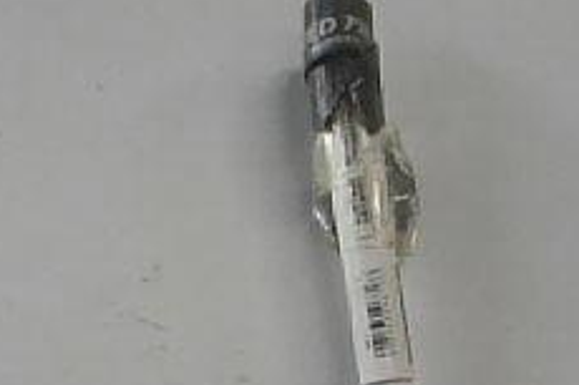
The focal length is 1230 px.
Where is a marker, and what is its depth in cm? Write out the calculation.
Location: (363, 232)
Opposite edges: (328, 238), (413, 231)
Span in the image = √((413 − 328)² + (238 − 231)²) = 85 px
True span ≈ 2.3 cm
Distance from the camera = focal length × true span / span in the image = 1230 × 2.3 / 85 = 33.3 cm
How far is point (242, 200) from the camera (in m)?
0.359
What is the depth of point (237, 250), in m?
0.356
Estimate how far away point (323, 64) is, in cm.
33.6
